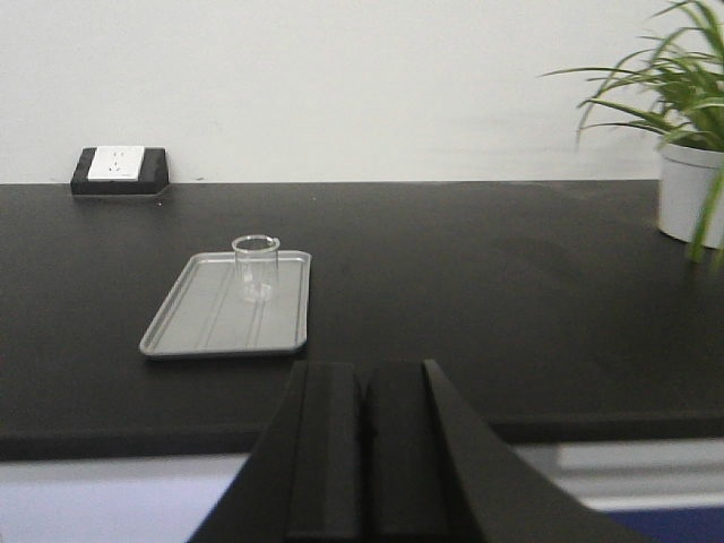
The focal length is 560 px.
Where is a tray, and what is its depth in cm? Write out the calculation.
Pixel: (198, 328)
Endpoints: (161, 305), (307, 303)
Size in the image = sqrt((307 - 161)**2 + (305 - 303)**2) = 146 px
Physical size ~ 14.6 cm
Distance = focal length * physical size / size in the image = 560 * 14.6 / 146 = 56.0 cm
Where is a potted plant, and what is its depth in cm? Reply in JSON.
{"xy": [684, 136], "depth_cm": 74.1}
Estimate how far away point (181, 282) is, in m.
0.627
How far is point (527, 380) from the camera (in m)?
0.474
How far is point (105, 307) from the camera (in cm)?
59.2
